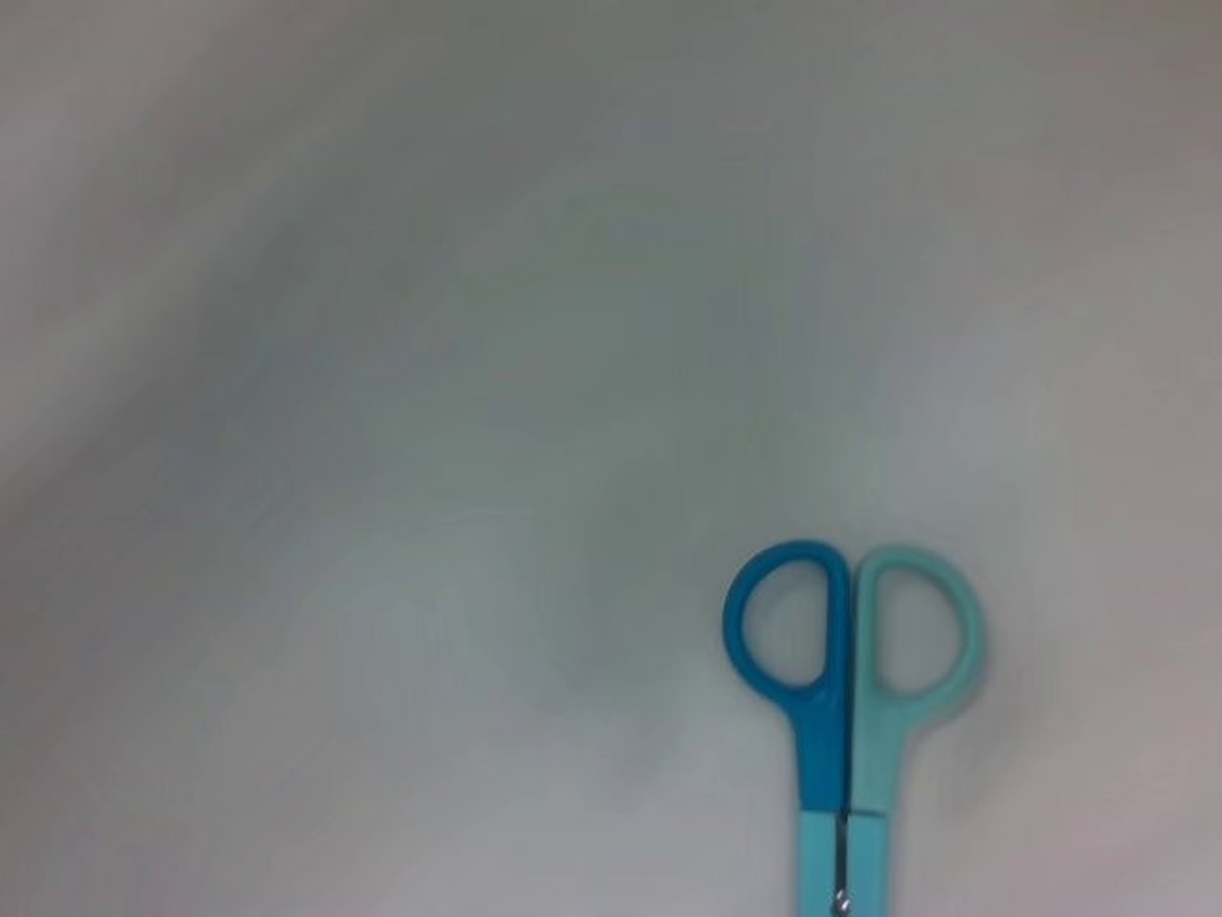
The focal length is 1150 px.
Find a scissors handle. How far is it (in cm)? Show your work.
Position in the image: (888, 715)
Edge pixels: (853, 679), (974, 683)
Span in pixels = √((974 - 853)² + (683 - 679)²) = 121 px
Real span ≈ 2.3 cm
Distance = focal length · real span / span in pixels = 1150 · 2.3 / 121 = 21.9 cm
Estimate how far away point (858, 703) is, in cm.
23.2
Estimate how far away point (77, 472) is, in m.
0.281
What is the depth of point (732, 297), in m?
0.258
